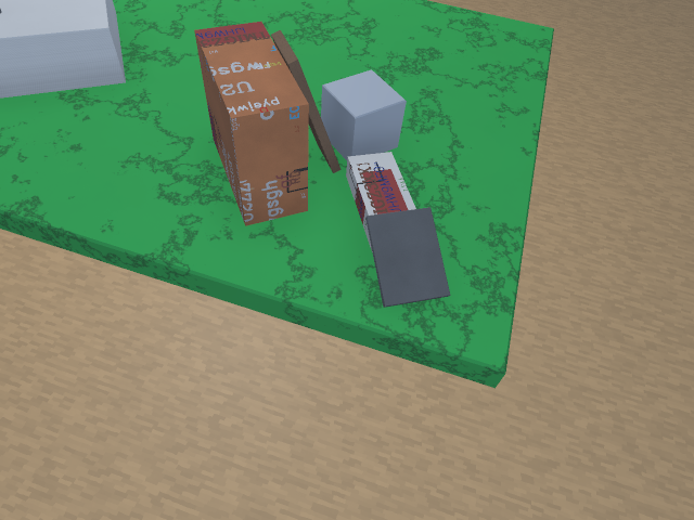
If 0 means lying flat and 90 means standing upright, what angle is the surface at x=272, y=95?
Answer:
0 deg
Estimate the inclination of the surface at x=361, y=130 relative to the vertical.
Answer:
0 deg
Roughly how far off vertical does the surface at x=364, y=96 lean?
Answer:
90 deg
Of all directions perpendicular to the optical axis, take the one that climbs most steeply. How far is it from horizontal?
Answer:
38 deg
